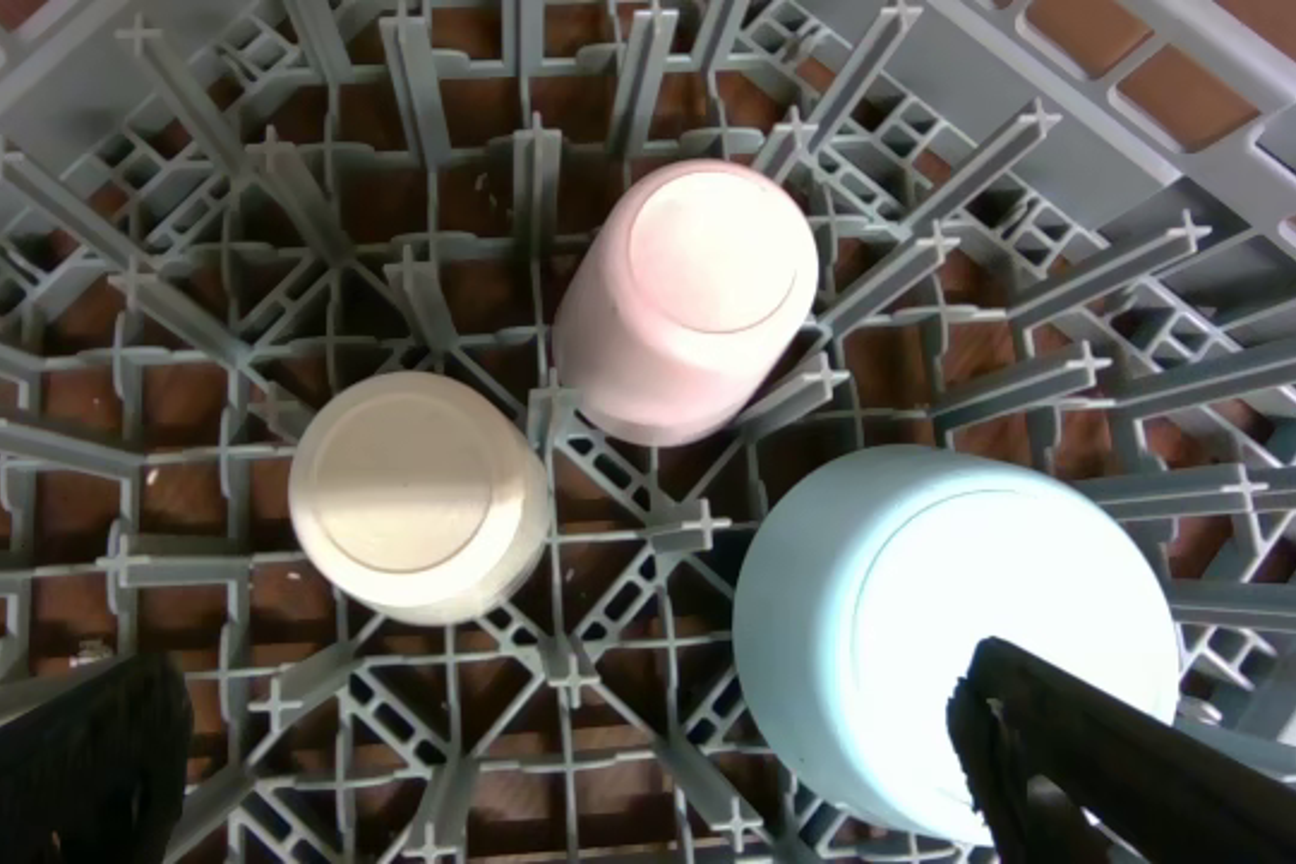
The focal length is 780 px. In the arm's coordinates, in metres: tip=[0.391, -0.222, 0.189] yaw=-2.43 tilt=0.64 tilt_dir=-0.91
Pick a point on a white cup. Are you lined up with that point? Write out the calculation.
White cup: at (409, 500)
Spot straight below the gripper: (541, 638)
Offset right in the image ≈ -0.033 m
Offset up in the image ≈ 0.037 m
Image right, in the arm's axes = (cos(yaw), sin(yaw)) = (cos(-2.43), sin(-2.43)) = (-0.757, -0.653)
Image up, in the arm's axes = (-sin(yaw), cos(yaw)) = (0.653, -0.757)
Move = offset right × image right + offset up × image up = -0.033 × (-0.757, -0.653) + 0.037 × (0.653, -0.757) = (0.049, -0.006) m
New position = tip + move = (0.391, -0.222) + (0.049, -0.006) = (0.440, -0.228) m
Length of the move = √(0.049² + (-0.006)²) = 0.049 m
Lined up (within 0.02 m)? 0.049 ≥ 0.02, so no
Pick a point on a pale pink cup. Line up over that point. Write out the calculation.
Pale pink cup: at (685, 303)
Spot straight below the gripper: (541, 638)
Offset right in the image ≈ 0.035 m
Offset up in the image ≈ 0.088 m
Image right, in the arm's axes = (cos(yaw), sin(yaw)) = (cos(-2.43), sin(-2.43)) = (-0.757, -0.653)
Image up, in the arm's axes = (-sin(yaw), cos(yaw)) = (0.653, -0.757)
Move = offset right × image right + offset up × image up = 0.035 × (-0.757, -0.653) + 0.088 × (0.653, -0.757) = (0.031, -0.089) m
New position = tip + move = (0.391, -0.222) + (0.031, -0.089) = (0.422, -0.311) m
Length of the move = √(0.031² + (-0.089)²) = 0.094 m
Lined up before the move (within 0.02 m)? 0.094 ≥ 0.02, so no
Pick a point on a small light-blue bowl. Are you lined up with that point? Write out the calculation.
Small light-blue bowl: at (951, 637)
Spot straight below the gripper: (541, 638)
Offset right in the image ≈ 0.103 m
Offset up in the image ≈ 0.004 m
Image right, in the arm's axes = (cos(yaw), sin(yaw)) = (cos(-2.43), sin(-2.43)) = (-0.757, -0.653)
Image up, in the arm's axes = (-sin(yaw), cos(yaw)) = (0.653, -0.757)
Move = offset right × image right + offset up × image up = 0.103 × (-0.757, -0.653) + 0.004 × (0.653, -0.757) = (-0.075, -0.070) m
New position = tip + move = (0.391, -0.222) + (-0.075, -0.070) = (0.316, -0.292) m
Length of the move = √((-0.075)² + (-0.070)²) = 0.103 m
Lined up (within 0.02 m)? 0.103 ≥ 0.02, so no
